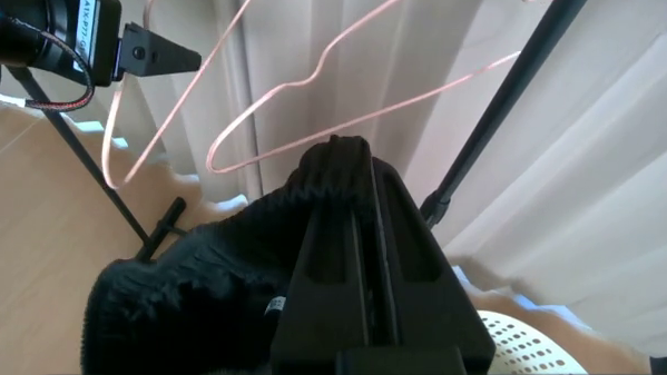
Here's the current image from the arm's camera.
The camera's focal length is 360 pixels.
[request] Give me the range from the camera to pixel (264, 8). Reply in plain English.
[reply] In this image, the depth of pixel (264, 8) is roughly 64.3 centimeters.
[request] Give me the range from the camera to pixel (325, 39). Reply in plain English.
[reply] In this image, the depth of pixel (325, 39) is roughly 66.4 centimeters.
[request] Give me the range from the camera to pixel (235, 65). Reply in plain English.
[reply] In this image, the depth of pixel (235, 65) is roughly 77.0 centimeters.
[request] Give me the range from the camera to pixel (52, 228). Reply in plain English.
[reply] In this image, the depth of pixel (52, 228) is roughly 117.1 centimeters.
